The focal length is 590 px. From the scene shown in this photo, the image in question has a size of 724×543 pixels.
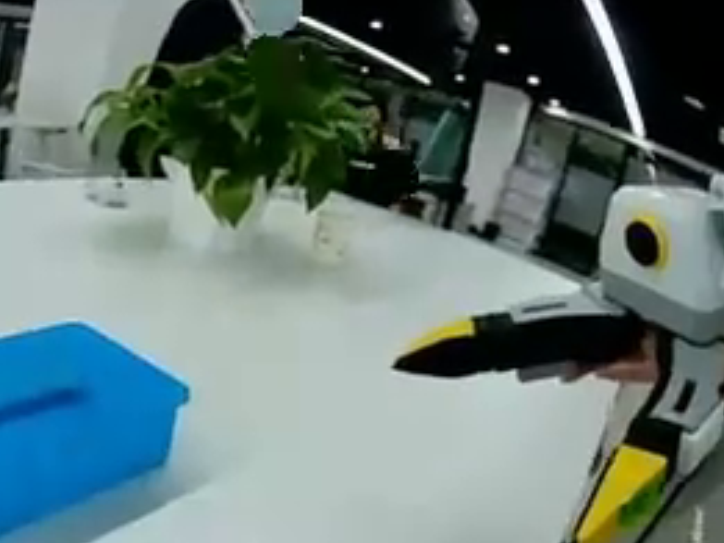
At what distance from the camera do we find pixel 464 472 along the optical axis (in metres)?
0.434

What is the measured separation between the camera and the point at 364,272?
992 millimetres

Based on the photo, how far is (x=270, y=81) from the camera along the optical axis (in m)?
0.809

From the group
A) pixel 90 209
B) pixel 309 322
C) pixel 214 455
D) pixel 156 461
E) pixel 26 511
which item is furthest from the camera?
pixel 90 209

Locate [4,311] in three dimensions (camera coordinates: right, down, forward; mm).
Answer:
(-331, 23, 476)

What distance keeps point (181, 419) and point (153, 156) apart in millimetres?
548

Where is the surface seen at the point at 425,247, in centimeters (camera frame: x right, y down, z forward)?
(15.9, -6.2, 146.0)

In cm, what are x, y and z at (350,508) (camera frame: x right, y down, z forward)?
(-0.5, 14.7, 34.6)

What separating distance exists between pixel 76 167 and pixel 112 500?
290.8cm

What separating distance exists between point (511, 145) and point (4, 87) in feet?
16.695

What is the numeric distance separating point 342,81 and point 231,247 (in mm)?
307

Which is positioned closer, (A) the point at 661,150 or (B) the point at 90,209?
(B) the point at 90,209

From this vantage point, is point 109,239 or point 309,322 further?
point 109,239

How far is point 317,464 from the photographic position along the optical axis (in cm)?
38.4

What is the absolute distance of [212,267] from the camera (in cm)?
78.1

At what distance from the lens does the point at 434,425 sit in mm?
500

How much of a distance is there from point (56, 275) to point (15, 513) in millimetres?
427

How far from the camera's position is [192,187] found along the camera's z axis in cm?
83.3

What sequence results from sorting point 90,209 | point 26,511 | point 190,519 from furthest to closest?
point 90,209
point 190,519
point 26,511

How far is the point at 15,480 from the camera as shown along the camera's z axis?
8.91 inches

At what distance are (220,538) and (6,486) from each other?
11.9cm

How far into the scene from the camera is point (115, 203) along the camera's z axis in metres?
1.020

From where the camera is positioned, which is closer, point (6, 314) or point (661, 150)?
point (6, 314)
